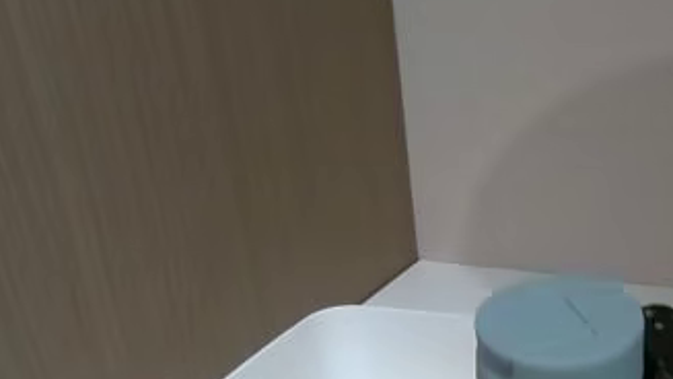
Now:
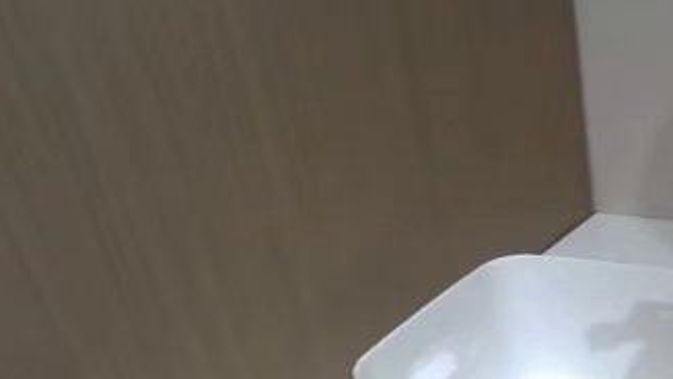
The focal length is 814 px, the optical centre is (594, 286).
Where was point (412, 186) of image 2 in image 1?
[229, 234]
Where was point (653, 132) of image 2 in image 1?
[476, 182]
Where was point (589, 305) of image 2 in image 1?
[418, 355]
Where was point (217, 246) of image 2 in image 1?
[5, 300]
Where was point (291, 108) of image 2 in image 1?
[95, 152]
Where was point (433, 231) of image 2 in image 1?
[250, 281]
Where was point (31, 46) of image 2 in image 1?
out of view
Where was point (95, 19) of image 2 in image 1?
out of view
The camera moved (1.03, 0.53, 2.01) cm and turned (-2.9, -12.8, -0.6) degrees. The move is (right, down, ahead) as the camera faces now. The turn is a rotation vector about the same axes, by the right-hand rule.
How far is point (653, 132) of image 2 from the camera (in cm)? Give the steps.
Match in image 1: (476, 182)
Lens distortion: small
Without the rotation = (476, 182) rotated by (2.9, 12.8, 0.6) degrees = (660, 140)
Parallax in y = 140 - 132 = 8 px, too small to triangulate
Depth by eye ≈ 91.8 cm
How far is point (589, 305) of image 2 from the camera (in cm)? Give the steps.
Match in image 1: (418, 355)
Lens distortion: small
Without the rotation = (418, 355) rotated by (2.9, 12.8, 0.6) degrees = (602, 312)
Parallax in x = 602 - 589 = 13 px
Pixels from centre = 602 - 594 = 8 px
Depth = (focal length * move right - pixels from centre * move ahead) / parallax = (814 * 1.03 - 8 * 2.01) / 13 = (838.42 - 16.08) / 13 = 822.34 / 13 = 63.3 cm
